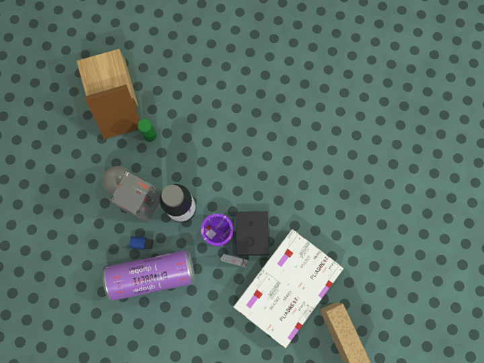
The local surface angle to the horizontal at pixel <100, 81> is 0°.
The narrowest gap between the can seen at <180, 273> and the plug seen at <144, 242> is 0.6 in.
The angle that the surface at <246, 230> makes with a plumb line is 90°.
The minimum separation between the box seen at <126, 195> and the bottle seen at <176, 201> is 0.5 in.
